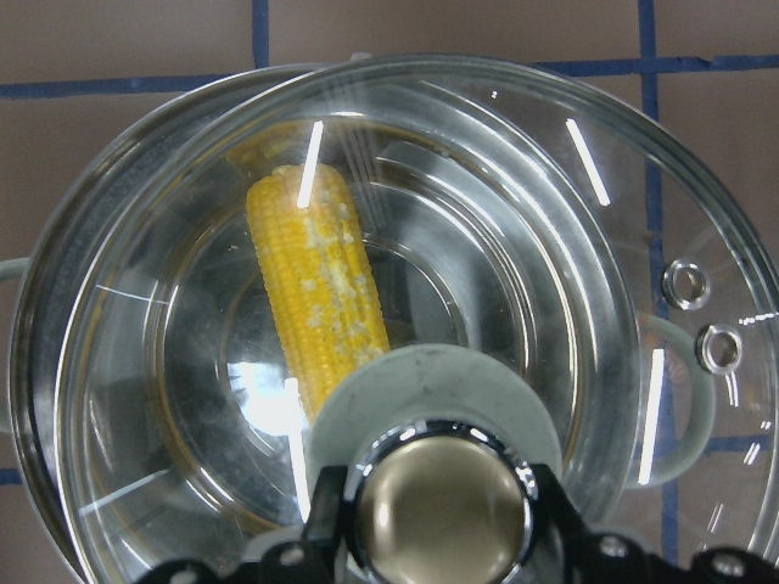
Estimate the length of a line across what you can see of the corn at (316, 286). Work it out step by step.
Real size: about 4.6 cm
Endpoints: (271, 299), (371, 272)
Size in the image = sqrt((371 - 271)^2 + (299 - 272)^2) = 104 px
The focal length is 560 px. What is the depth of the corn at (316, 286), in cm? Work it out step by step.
Distance = focal length * real size / size in the image = 560 * 4.6 / 104 = 24.8 cm
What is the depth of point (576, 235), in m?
0.217
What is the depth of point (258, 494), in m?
0.256
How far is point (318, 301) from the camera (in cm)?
24.7
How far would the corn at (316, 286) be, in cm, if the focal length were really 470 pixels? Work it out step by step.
Distance = focal length * real size / size in the image = 470 * 4.6 / 104 = 20.8 cm
